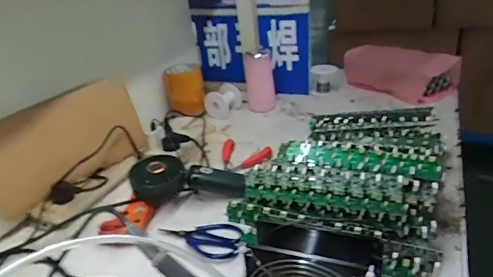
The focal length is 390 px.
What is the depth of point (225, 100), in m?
0.907
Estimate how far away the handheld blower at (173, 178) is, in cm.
63.3
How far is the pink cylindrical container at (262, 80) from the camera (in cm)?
92.1
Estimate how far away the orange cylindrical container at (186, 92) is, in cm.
91.6
